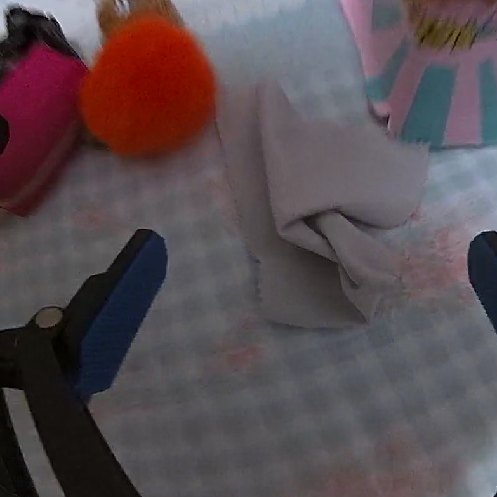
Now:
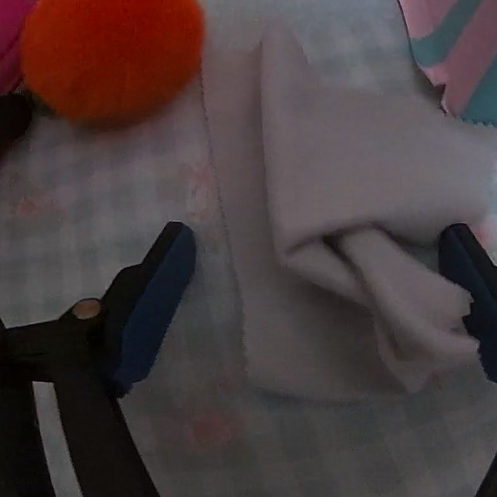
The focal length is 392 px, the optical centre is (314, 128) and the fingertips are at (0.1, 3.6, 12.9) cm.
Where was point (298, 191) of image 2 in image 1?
[287, 191]
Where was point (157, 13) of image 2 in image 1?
[182, 76]
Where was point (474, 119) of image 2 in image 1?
[409, 138]
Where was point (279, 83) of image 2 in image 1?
[272, 122]
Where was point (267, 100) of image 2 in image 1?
[264, 133]
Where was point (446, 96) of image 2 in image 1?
[390, 123]
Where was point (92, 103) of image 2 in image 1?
[137, 141]
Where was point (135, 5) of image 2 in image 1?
[165, 71]
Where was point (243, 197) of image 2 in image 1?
[252, 197]
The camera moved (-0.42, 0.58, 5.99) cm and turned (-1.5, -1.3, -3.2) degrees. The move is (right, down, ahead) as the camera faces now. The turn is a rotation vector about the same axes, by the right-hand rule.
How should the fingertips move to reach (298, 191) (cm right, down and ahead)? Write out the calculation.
Match in image 1: (287, 191)
Lens distortion: too large to triangulate
Depth by eye ≈ 10.3 cm
Right of the camera = (x − centre x) × depth ÷ focal length = (298 − 314) × 10.3 ÷ 392 = -0.4 cm
Down from the camera = (y − centre y) × depth ÷ focal length = (191 − 128) × 10.3 ÷ 392 = 1.7 cm
From the fingertips = (right, down, depth) − fingertips = (-0.4, 1.7, 10.3) − (0.1, 3.6, 12.9) = (-0.5, -1.9, -2.6) cm
Between the fingers? no
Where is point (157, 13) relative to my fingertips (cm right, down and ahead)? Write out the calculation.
Match in image 1: (182, 76)
Lens distortion: too large to triangulate
Depth by eye ≈ 12.1 cm
Right of the camera ≈ -5.3 cm
Down from the camera ≈ -3.9 cm
From the fingertips = (right, down, depth) − fingertips = (-5.3, -3.9, 12.1) − (0.1, 3.6, 12.9) = (-5.4, -7.5, -0.8) cm
Between the fingers? no
